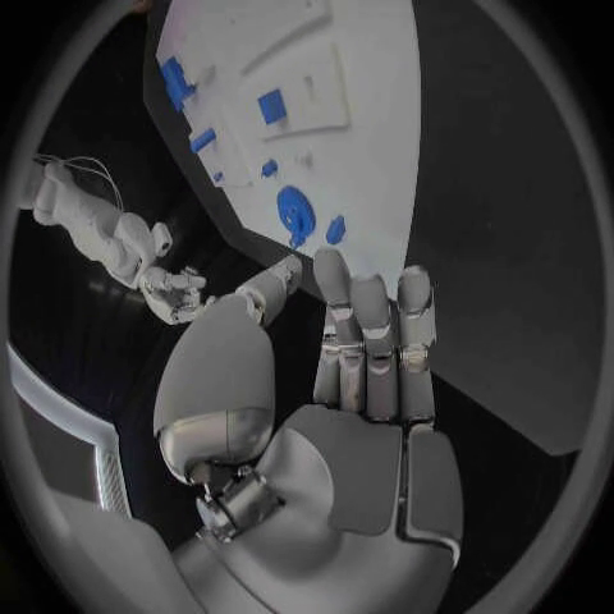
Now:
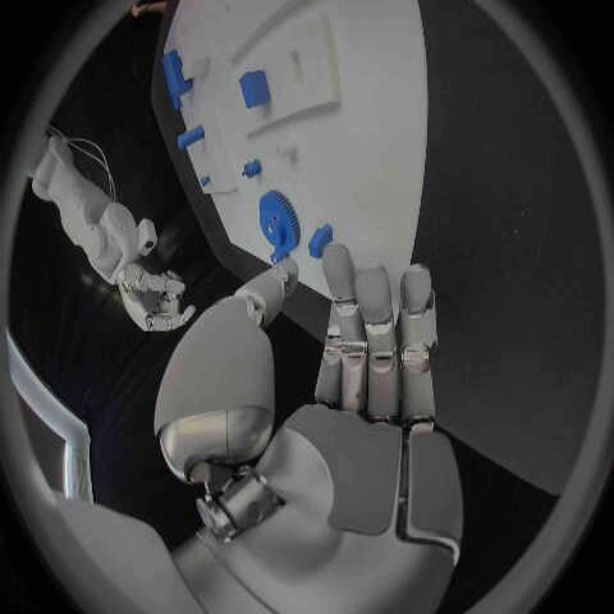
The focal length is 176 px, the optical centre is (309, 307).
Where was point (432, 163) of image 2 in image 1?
[424, 173]
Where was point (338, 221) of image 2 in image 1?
[349, 215]
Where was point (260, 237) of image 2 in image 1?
[278, 225]
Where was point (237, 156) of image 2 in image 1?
[252, 157]
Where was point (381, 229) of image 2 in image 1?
[385, 221]
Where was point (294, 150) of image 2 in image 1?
[310, 156]
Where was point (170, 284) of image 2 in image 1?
[193, 280]
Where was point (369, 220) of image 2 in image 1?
[375, 214]
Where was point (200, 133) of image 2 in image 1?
[211, 136]
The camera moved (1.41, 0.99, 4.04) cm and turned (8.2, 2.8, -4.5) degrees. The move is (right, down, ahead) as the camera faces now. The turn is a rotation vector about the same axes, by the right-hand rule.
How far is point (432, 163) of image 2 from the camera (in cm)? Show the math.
Match in image 1: (424, 173)
Lens distortion: too large to triangulate
Depth ≈ 7.6 cm
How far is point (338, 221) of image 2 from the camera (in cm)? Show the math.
Match in image 1: (349, 215)
Lens distortion: too large to triangulate
Depth ≈ 15.0 cm
